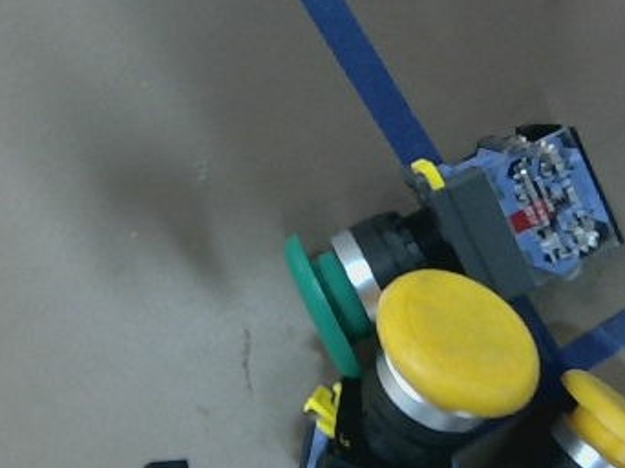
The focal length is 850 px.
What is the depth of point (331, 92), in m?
0.226
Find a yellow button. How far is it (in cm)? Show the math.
Location: (455, 340)
Opposite edges: (395, 281), (522, 408)
Apparent size = √((522 - 395)² + (408 - 281)²) = 180 px
Physical size ≈ 3.8 cm
Depth = focal length × physical size / apparent size = 850 × 3.8 / 180 = 17.9 cm
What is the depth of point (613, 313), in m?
0.240
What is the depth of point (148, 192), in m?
0.224
